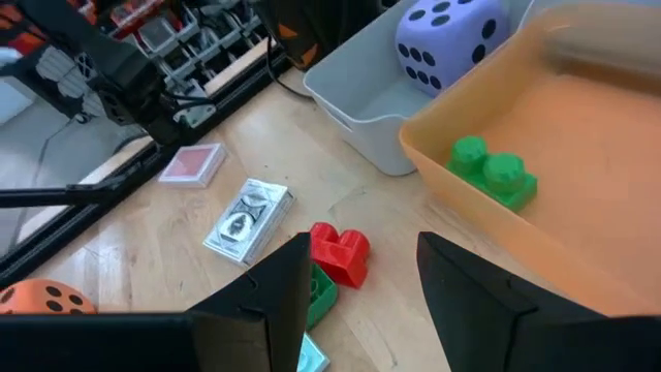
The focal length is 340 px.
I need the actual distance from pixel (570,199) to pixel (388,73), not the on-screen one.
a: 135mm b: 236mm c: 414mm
b
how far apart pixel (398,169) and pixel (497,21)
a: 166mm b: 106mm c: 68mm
a
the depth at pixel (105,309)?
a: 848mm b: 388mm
b
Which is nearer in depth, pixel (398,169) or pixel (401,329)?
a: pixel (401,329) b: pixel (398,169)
a
